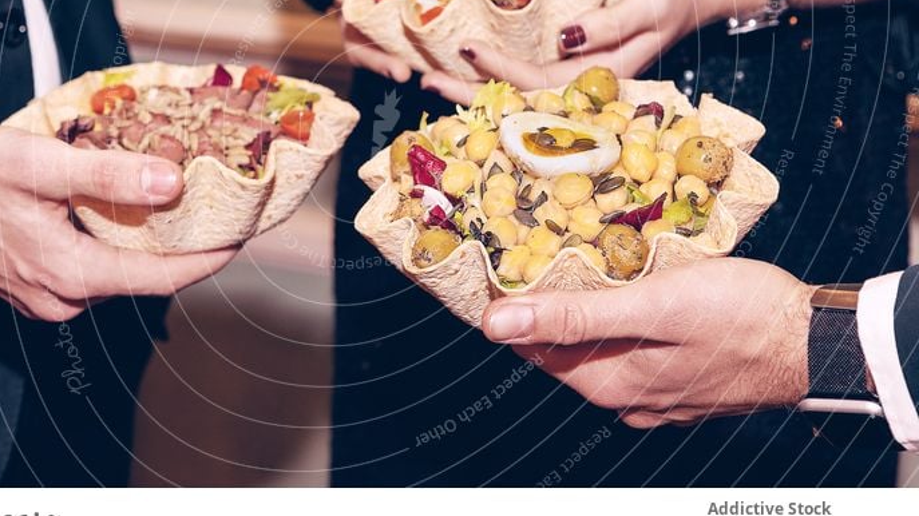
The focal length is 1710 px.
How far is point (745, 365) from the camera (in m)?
0.80
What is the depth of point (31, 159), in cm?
81.0
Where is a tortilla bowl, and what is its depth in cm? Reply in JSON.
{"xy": [571, 265], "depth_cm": 75.8}
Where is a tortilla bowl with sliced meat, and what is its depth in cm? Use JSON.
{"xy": [210, 142], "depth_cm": 84.5}
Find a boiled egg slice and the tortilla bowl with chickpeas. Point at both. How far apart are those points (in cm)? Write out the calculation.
Boiled egg slice: pixel (557, 145), depth ~ 78.3 cm
Tortilla bowl with chickpeas: pixel (563, 191), depth ~ 77.5 cm
Offset across the image ~ 2.1 cm
Depth offset = 78.3 - 77.5 = 0.8 cm
Straight-line distance = sqrt(offset across the image**2 + depth offset**2) = sqrt(2.1**2 + 0.8**2) = 2.2 cm
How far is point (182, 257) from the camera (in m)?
0.87
